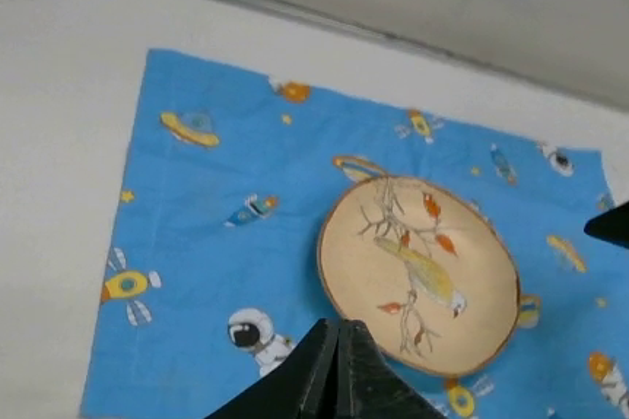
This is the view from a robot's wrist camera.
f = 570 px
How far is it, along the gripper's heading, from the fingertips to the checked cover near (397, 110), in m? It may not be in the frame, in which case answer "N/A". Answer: N/A
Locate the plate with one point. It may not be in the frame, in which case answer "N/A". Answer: (418, 275)
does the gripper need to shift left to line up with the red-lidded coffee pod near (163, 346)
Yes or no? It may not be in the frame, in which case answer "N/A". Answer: N/A
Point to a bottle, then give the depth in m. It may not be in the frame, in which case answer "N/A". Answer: N/A
